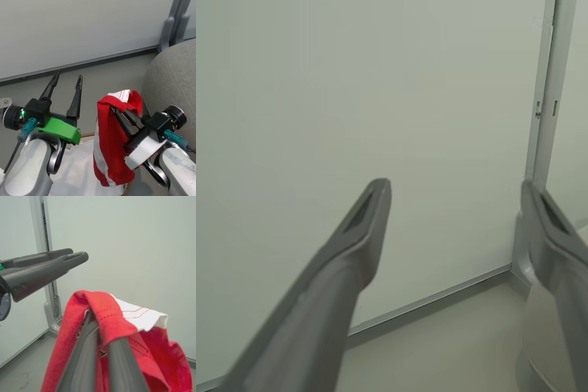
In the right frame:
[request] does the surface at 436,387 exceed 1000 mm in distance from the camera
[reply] no
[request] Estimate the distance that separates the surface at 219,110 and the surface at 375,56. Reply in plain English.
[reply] The vector from the surface at 219,110 to the surface at 375,56 has a length of 228 mm.
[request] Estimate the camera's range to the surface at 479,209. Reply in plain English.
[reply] In this image, the depth of the surface at 479,209 is roughly 711 mm.
